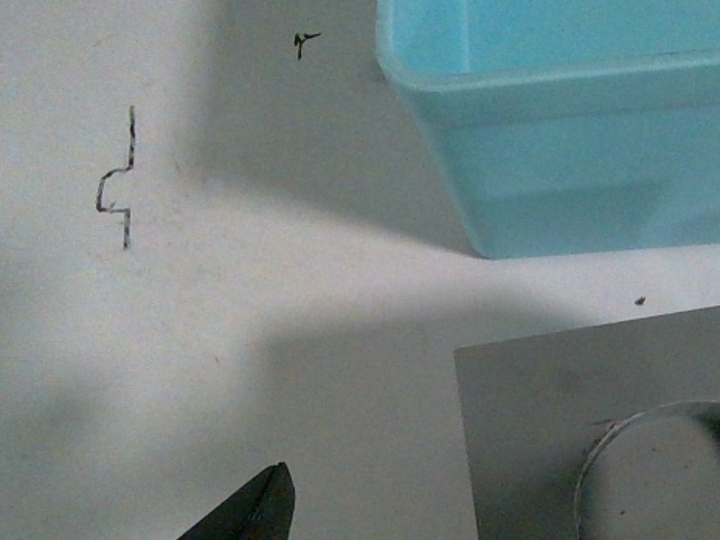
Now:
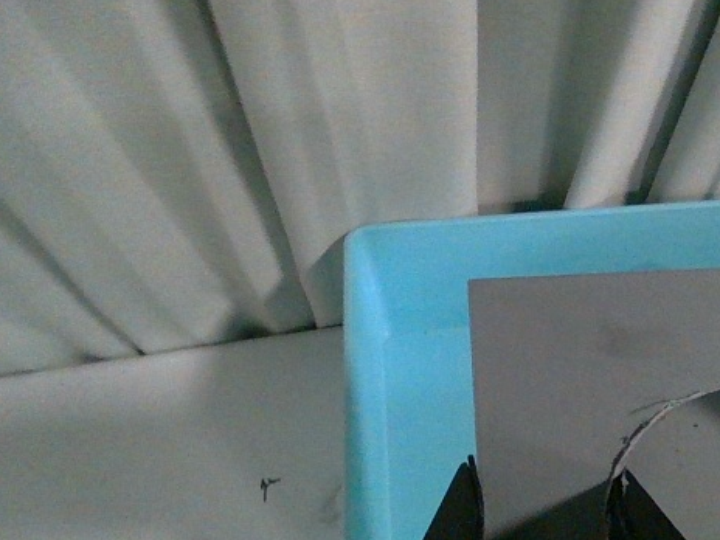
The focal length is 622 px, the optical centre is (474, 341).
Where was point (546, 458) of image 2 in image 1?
moved
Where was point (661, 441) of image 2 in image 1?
moved
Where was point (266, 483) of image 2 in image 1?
[301, 39]
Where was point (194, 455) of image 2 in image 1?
[209, 10]
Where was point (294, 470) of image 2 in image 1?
[336, 23]
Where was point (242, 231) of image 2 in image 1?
out of view
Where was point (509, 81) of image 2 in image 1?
out of view
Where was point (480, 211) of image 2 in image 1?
out of view
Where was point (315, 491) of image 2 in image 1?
[365, 45]
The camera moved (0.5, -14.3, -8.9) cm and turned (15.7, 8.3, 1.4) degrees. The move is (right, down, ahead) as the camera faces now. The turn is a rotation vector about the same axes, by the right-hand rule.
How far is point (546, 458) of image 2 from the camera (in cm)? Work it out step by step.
In image 1: it moved, so can't triangulate
Depth by eye ~ 9.7 cm
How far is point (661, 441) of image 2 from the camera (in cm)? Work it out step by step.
In image 1: it moved, so can't triangulate
Depth by eye ~ 10.9 cm
